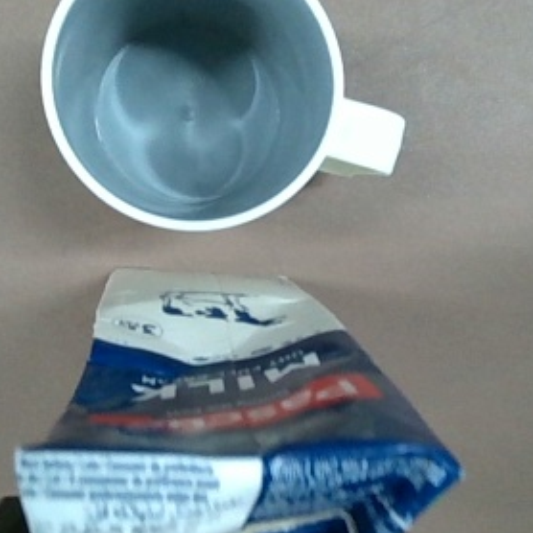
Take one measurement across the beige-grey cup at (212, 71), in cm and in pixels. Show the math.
True size ≈ 8.0 cm
Endpoints: (49, 128), (332, 31)
Apparent size = sqrt((332 - 49)^2 + (128 - 31)^2) = 299 px
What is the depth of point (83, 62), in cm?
24.2
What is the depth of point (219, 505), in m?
0.11
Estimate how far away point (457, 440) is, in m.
0.33
